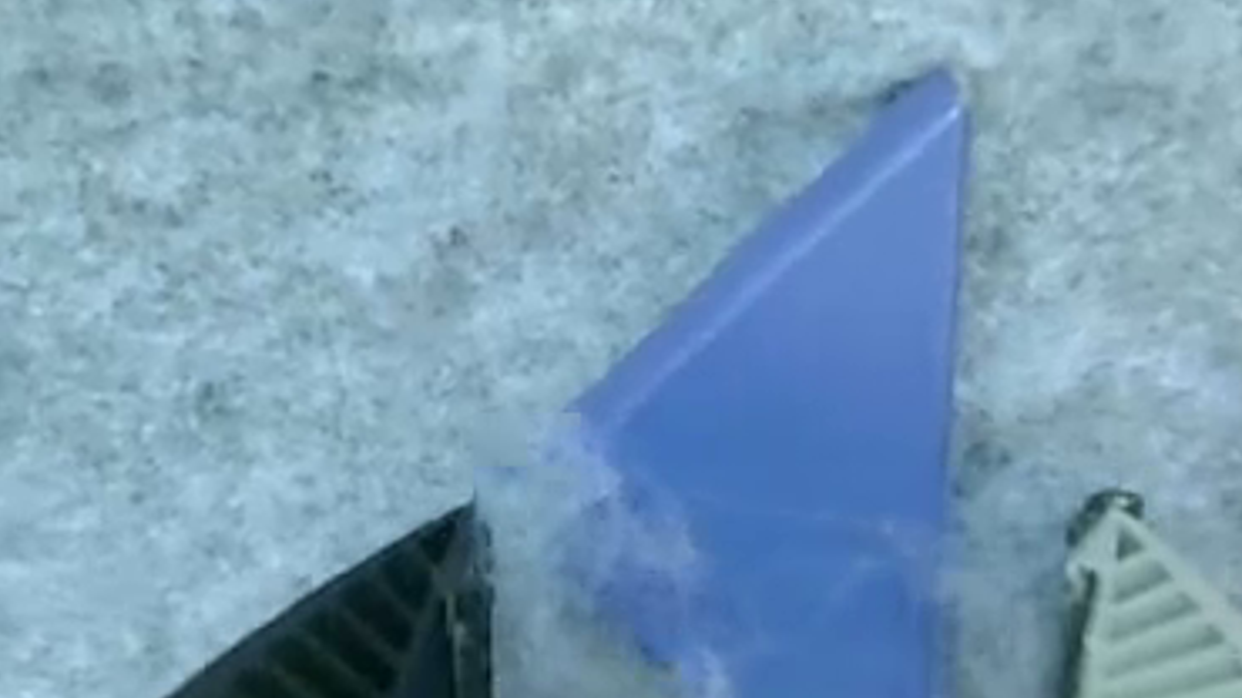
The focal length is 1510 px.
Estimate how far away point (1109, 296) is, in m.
0.115
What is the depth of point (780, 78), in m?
0.111
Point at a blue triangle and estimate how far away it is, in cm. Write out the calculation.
Pixel: (777, 421)
Edges: (613, 465), (948, 479)
Size in the image = √((948 - 613)² + (479 - 465)²) = 335 px
True size ≈ 2.5 cm
Distance = focal length · true size / size in the image = 1510 · 2.5 / 335 = 11.3 cm
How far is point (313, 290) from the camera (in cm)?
11.9
